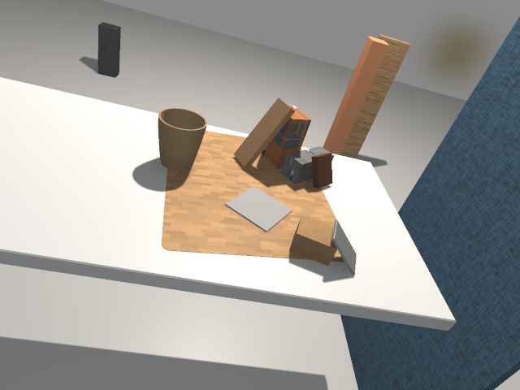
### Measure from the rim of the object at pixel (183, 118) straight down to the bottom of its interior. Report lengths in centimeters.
10.1 cm

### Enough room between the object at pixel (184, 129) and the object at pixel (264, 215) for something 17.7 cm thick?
No

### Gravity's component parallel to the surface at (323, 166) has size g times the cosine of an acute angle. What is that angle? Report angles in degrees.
28°

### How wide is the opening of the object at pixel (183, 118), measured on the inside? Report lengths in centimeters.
8.8 cm

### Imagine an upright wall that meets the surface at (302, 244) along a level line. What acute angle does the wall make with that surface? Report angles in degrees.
0°

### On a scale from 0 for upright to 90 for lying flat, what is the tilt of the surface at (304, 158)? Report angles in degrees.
90°

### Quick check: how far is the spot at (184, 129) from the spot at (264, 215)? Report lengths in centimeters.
22.2 cm

